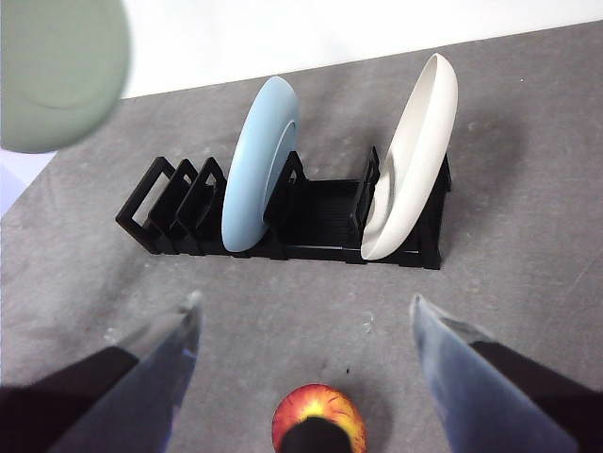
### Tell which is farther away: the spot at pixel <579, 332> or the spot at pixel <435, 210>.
The spot at pixel <435, 210> is further away.

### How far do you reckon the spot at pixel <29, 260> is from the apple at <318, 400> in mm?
Roughly 610 mm in a straight line.

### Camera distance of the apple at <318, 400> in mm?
That's 333 mm.

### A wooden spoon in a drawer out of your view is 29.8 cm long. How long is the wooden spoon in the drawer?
29.8 cm

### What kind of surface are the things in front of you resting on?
They are resting on a flat, dark grey surface.

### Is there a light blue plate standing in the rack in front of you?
Yes, there is.

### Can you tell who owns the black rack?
No, I can't tell from the photo who owns the rack.

